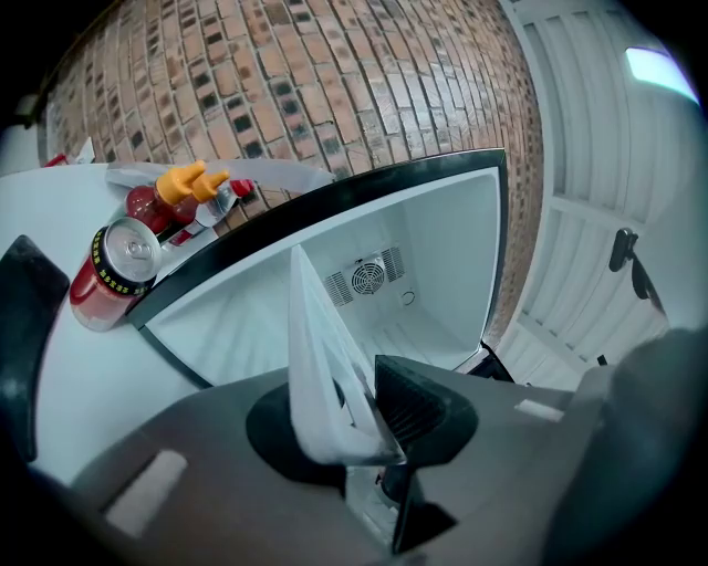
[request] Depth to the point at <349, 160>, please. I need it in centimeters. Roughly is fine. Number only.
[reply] 38
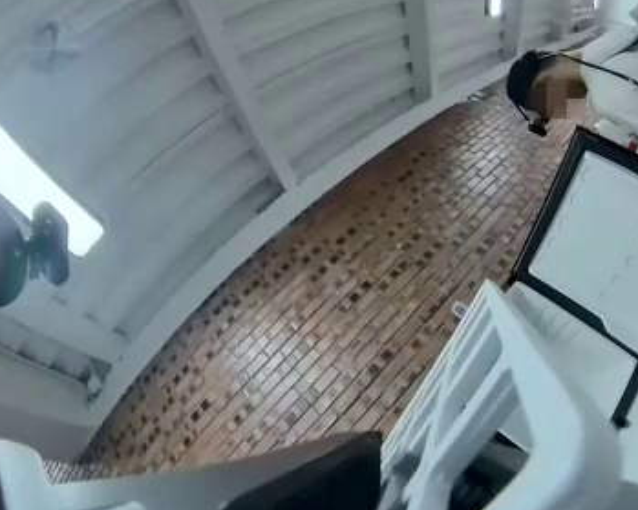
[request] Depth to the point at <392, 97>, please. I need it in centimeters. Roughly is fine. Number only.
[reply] 223
